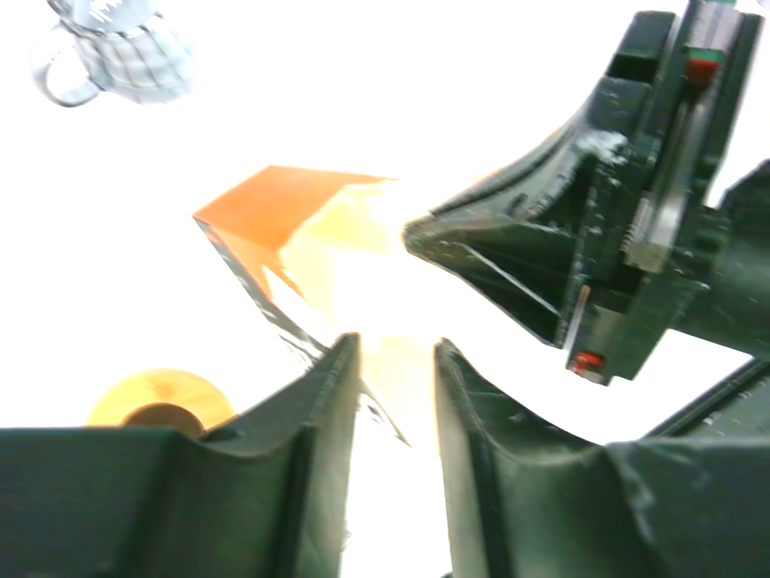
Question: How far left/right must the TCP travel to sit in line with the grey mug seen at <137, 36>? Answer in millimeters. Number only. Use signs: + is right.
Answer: -155

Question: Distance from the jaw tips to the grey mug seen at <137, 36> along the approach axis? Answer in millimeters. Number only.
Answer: 212

